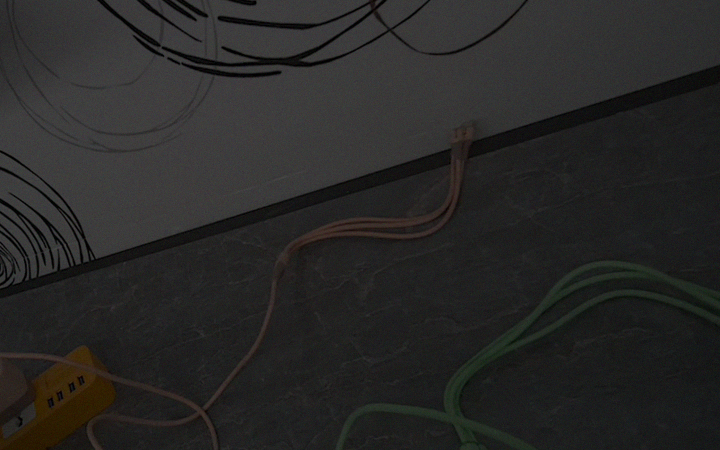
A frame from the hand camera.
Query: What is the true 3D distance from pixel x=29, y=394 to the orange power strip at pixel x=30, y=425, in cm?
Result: 2.5
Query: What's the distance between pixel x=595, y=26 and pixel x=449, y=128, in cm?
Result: 11.1
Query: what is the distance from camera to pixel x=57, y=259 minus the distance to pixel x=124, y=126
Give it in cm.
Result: 8.7
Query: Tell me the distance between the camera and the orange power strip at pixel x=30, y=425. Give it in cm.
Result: 38.7
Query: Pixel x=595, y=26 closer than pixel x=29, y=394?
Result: nope
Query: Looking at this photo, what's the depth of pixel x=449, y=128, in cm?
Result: 54.5
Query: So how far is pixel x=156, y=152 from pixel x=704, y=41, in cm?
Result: 42.6
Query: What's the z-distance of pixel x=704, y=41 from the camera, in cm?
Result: 52.4
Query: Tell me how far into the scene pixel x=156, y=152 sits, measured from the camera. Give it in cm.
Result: 53.2
